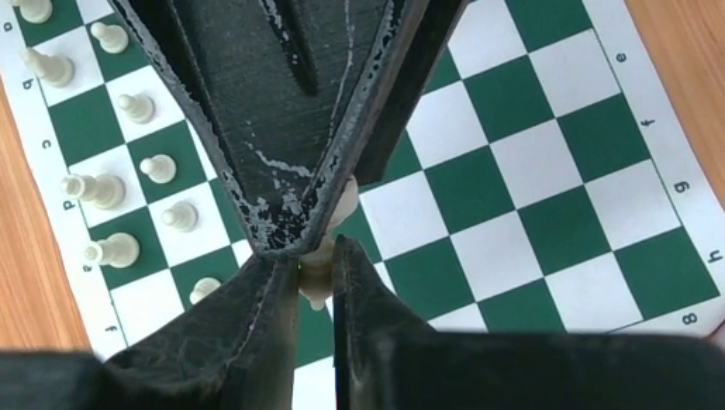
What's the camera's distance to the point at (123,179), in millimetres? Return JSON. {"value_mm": 333}
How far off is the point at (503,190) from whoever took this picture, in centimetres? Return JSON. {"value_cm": 31.9}
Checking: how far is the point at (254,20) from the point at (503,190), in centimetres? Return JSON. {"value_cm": 24.2}
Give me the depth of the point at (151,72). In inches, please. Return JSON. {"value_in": 13.1}
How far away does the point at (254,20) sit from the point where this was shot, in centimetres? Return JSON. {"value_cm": 9.5}
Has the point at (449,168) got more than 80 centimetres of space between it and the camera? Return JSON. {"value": false}
